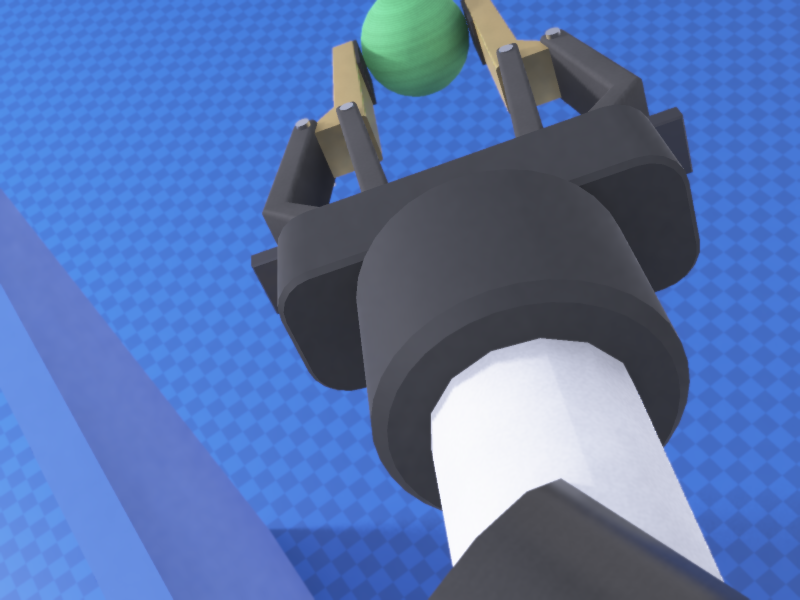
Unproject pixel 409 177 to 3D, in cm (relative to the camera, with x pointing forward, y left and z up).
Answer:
(24.6, -0.2, 3.1)

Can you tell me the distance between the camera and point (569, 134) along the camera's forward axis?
0.24 meters

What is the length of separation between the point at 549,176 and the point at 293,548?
124.2cm

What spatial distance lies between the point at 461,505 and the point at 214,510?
0.60 meters

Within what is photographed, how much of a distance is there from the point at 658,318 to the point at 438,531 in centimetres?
121.2

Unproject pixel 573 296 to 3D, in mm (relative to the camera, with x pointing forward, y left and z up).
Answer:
(180, -32, 1)

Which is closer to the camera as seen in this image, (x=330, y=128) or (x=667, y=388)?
(x=667, y=388)

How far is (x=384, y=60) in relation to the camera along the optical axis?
1.139ft

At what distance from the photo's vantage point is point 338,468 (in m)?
1.44

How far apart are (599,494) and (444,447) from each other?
37 millimetres

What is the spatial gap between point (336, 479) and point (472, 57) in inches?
35.06

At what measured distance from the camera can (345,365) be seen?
0.24 meters

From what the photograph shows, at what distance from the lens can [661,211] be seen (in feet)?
0.75

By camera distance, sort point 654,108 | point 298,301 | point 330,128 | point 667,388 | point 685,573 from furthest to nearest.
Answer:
1. point 654,108
2. point 330,128
3. point 298,301
4. point 667,388
5. point 685,573

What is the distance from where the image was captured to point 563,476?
15.6cm

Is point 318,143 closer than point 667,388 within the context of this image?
No

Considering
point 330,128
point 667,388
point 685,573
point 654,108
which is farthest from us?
point 654,108

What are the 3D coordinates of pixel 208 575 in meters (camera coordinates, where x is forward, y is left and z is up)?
(0.470, 0.092, -0.132)

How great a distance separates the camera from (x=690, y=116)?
5.574 feet

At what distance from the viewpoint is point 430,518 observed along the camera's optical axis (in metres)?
1.37

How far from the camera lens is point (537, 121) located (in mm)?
263

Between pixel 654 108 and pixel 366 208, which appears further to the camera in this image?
pixel 654 108

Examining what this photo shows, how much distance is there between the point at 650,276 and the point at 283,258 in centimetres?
9.0
